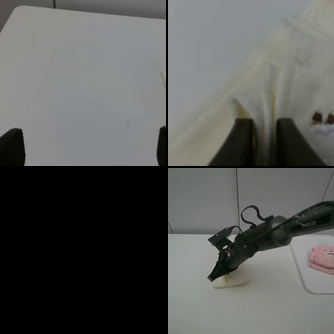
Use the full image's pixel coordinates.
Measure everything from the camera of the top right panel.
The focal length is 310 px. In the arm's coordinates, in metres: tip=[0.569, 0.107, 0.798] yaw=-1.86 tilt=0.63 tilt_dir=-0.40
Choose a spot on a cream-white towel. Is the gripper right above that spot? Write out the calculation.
Cream-white towel: at (310, 86)
Where the gripper would land: (261, 133)
Offset right in the image ≈ 0.031 m
Offset up in the image ≈ 0.024 m
Image right, in the arm's axes = (cos(yaw), sin(yaw)) = (cos(-1.86), sin(-1.86)) = (-0.285, -0.958)
Image up, in the arm's axes = (-sin(yaw), cos(yaw)) = (0.958, -0.285)
Move = offset right * image right + offset up * image up = 0.031 * (-0.285, -0.958) + 0.024 * (0.958, -0.285) = (0.014, -0.037) m
New position = tip + move = (0.569, 0.107) + (0.014, -0.037) = (0.583, 0.070) m
Length of the move = sqrt(0.014^2 + (-0.037)^2) = 0.040 m
Lined up (within 0.02 m)? 0.040 >= 0.02, so no
